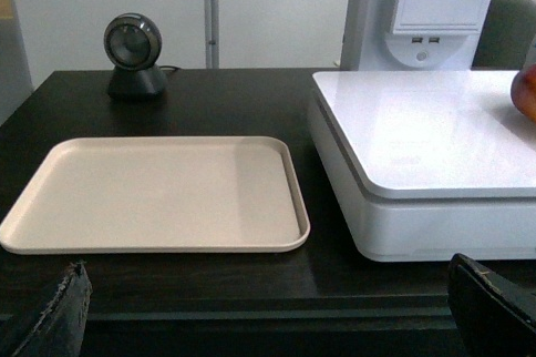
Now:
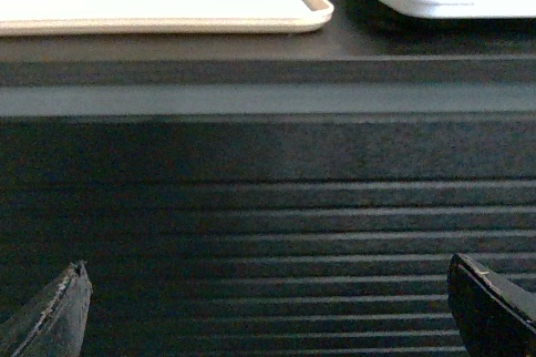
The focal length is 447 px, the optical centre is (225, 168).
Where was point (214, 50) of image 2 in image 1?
[219, 281]
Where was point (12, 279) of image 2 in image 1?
out of view
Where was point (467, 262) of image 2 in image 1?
on the gripper
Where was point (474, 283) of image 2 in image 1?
on the gripper
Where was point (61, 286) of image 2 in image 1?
on the gripper
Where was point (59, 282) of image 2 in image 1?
on the gripper
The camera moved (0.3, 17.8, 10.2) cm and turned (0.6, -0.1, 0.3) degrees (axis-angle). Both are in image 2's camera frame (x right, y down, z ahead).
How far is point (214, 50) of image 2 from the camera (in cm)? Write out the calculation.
In image 1: (219, 281)
Lens distortion: small
Corrected for the turn = (219, 281) rotated by (-0.6, 0.1, -0.3) degrees = (220, 286)
Parallax in y = 286 - 50 = 236 px
Pixels from centre = 286 - 168 = 118 px
Depth = (focal length · move down - pixels from centre · move ahead) / parallax = (447 · 17.8 - 118 · 10.2) / 236 = (7956.6 - 1203.6) / 236 = 6753 / 236 = 28.6 cm
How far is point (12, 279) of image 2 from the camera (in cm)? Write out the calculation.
In image 1: out of view, so can't triangulate
Depth ≈ 34.7 cm
